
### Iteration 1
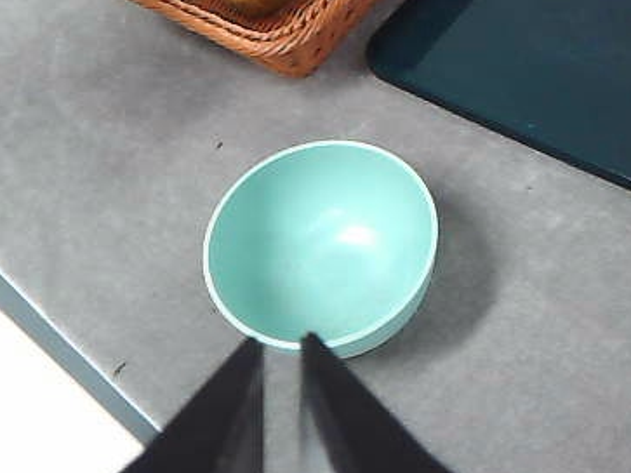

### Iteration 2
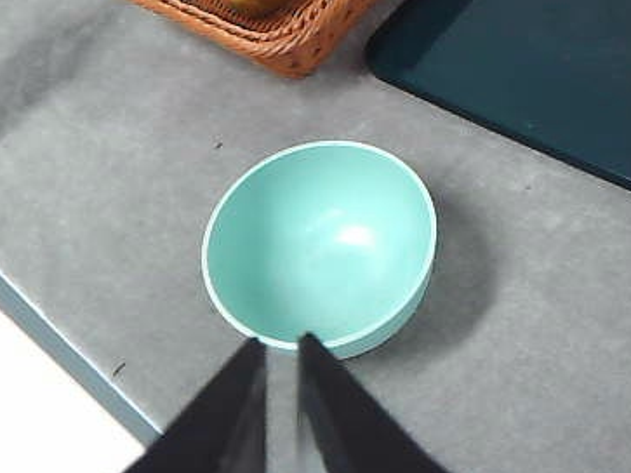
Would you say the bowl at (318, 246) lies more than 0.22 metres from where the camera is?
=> yes
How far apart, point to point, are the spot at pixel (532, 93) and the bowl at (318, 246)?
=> around 0.160 metres
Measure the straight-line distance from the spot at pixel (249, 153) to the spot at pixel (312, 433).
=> around 0.406 metres
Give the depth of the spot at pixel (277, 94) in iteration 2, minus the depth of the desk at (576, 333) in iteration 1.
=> 0.128 metres
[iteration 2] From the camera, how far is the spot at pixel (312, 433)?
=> around 0.105 metres
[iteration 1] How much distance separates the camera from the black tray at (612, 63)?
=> around 0.466 metres
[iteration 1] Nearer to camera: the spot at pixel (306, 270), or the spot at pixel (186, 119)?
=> the spot at pixel (306, 270)
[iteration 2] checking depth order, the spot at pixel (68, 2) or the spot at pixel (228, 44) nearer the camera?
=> the spot at pixel (228, 44)
